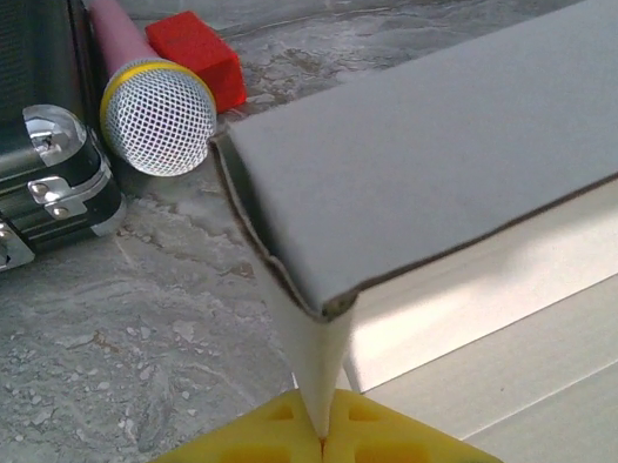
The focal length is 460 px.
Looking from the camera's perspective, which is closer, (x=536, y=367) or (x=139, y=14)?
(x=536, y=367)

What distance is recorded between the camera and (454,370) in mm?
154

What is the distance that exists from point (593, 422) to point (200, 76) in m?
0.223

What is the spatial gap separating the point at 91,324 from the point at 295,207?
16.0cm

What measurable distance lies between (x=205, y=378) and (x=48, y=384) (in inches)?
2.34

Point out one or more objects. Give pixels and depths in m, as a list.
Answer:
- grey marbled table (109, 317): 0.186 m

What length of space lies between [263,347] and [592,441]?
0.114 m

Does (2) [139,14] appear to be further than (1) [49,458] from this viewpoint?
Yes

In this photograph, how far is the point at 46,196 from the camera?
174mm

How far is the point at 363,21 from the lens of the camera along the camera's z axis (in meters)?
0.307

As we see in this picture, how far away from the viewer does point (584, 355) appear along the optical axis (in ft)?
0.510

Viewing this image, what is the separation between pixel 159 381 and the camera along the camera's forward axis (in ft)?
0.552

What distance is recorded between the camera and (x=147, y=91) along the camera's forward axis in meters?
0.195

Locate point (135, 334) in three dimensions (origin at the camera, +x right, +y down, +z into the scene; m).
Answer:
(-0.068, 0.040, 0.180)

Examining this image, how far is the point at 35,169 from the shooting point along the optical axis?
0.539 ft

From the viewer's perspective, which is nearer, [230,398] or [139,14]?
[230,398]

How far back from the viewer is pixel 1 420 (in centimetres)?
16.3

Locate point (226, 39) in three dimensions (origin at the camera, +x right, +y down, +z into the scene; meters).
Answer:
(-0.054, -0.125, 0.305)
